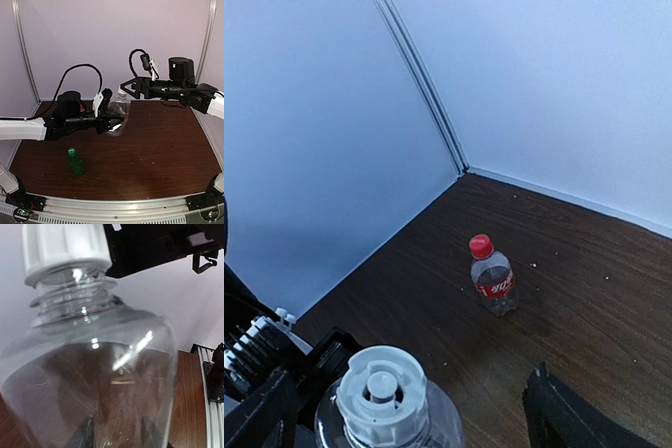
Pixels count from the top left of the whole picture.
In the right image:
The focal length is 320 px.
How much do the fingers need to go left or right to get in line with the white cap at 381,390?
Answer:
1cm left.
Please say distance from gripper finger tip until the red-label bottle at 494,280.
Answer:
Something like 37cm.
